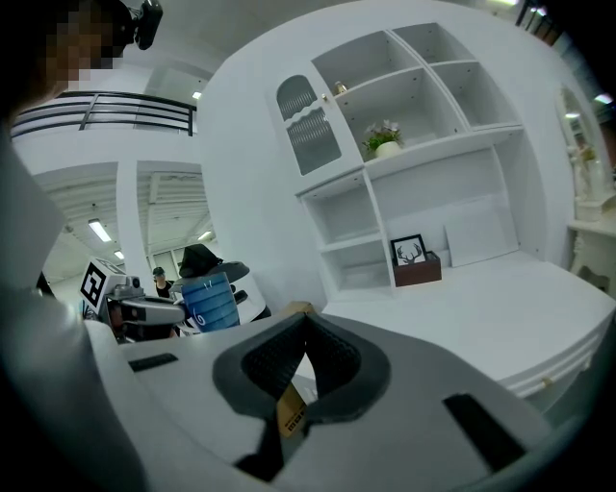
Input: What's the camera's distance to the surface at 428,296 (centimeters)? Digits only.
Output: 42.5
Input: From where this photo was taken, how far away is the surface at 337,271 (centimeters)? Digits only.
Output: 73.3
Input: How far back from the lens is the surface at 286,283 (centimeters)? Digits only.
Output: 108.5
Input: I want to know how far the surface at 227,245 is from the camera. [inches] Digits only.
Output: 55.9
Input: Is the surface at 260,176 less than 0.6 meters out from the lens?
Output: No.
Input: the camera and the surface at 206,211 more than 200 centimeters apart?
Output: Yes.
